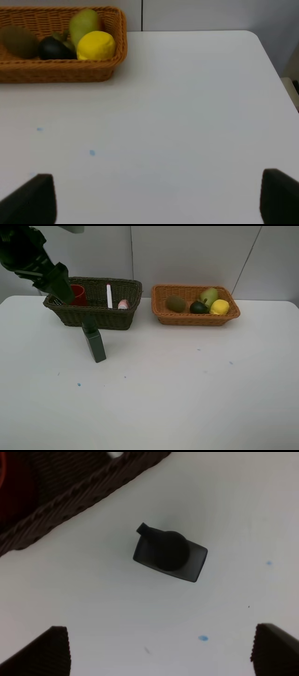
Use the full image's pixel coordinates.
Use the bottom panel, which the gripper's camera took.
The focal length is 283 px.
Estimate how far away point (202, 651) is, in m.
0.34
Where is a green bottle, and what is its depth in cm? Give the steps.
Position in the image: (169, 551)
Endpoints: (153, 550), (181, 534)
Apparent span = √((181 − 153)² + (550 − 534)²) = 32 px
True span ≈ 2.5 cm
Depth = focal length × true span ÷ apparent span = 283 × 2.5 ÷ 32 = 22.1 cm
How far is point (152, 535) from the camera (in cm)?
21.3
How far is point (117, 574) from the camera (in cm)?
34.1
